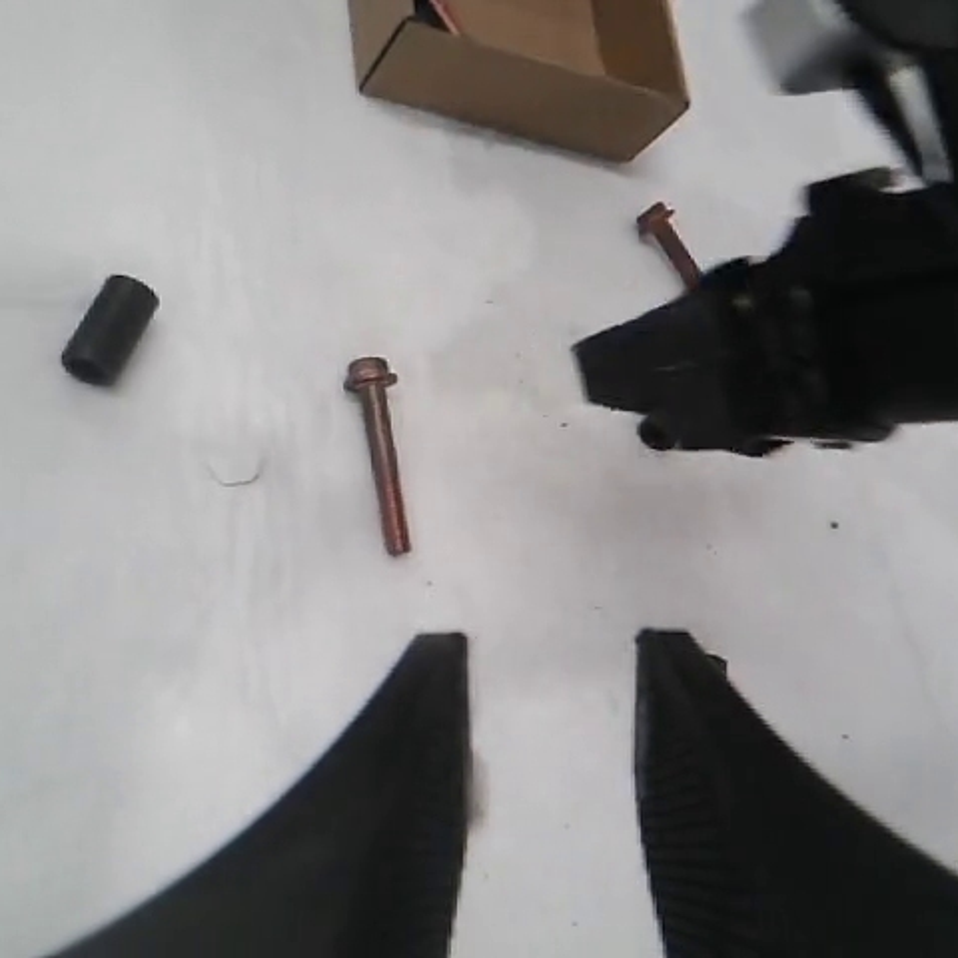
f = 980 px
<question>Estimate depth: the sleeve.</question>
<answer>Approximately 12.8 inches.</answer>
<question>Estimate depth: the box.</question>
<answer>Approximately 16.9 inches.</answer>
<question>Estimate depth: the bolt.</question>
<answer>Approximately 14.4 inches.</answer>
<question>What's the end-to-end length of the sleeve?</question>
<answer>Approximately 1.5 inches.</answer>
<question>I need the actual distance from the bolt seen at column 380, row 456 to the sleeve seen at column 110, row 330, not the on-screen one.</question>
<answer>Approximately 3.9 inches.</answer>
